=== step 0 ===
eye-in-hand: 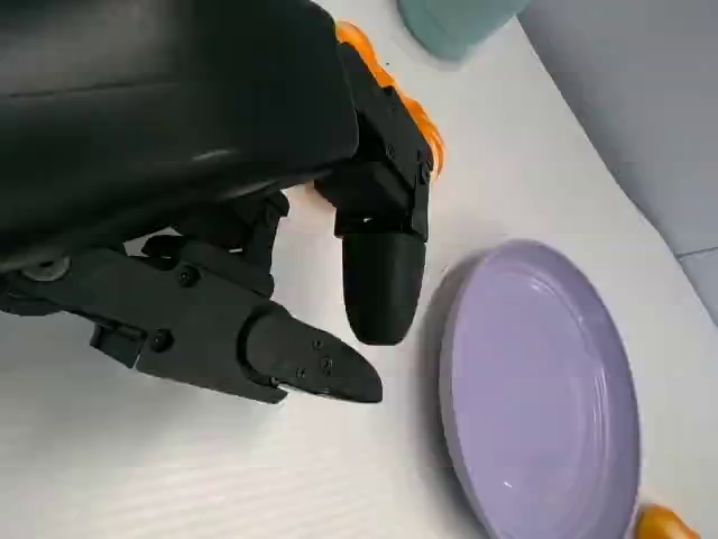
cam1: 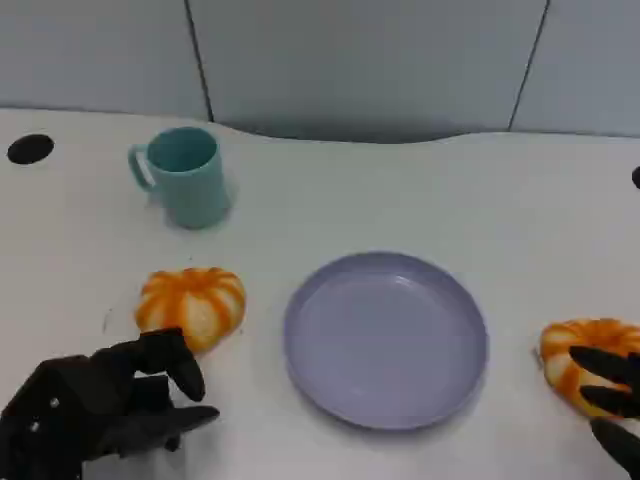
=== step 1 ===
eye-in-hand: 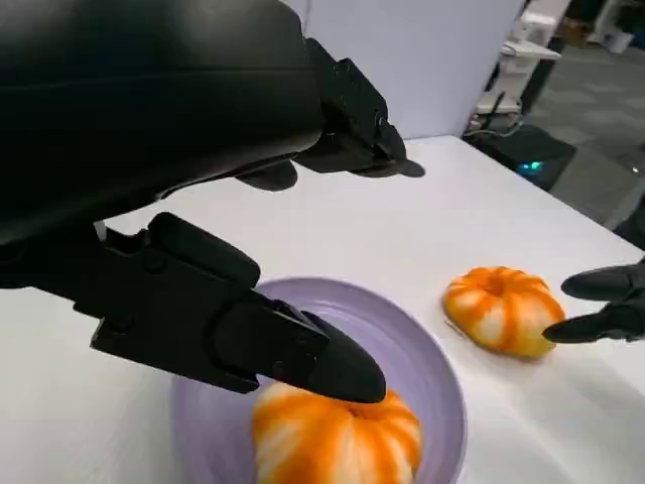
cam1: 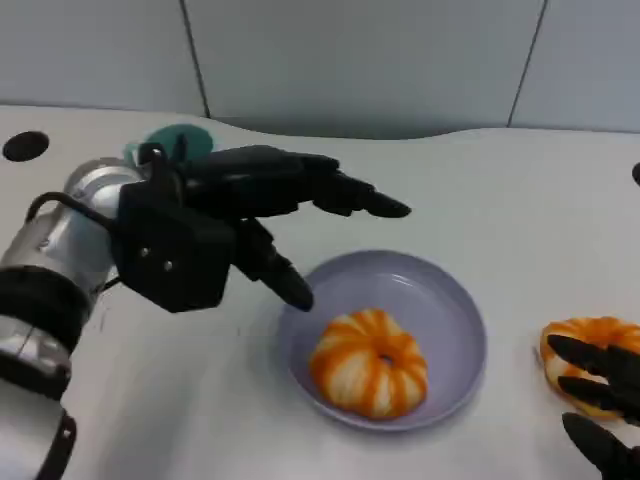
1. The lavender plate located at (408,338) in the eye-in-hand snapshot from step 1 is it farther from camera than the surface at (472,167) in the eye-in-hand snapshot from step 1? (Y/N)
N
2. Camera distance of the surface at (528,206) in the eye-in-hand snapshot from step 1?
54.6 cm
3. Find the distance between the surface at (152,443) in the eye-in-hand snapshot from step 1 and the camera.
24.4 cm
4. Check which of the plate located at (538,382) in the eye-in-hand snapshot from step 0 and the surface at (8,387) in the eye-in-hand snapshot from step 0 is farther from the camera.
the plate located at (538,382) in the eye-in-hand snapshot from step 0
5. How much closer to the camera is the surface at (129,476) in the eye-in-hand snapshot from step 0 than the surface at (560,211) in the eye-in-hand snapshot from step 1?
39.9 cm
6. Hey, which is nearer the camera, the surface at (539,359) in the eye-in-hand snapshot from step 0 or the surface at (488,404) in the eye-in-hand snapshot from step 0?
the surface at (488,404) in the eye-in-hand snapshot from step 0
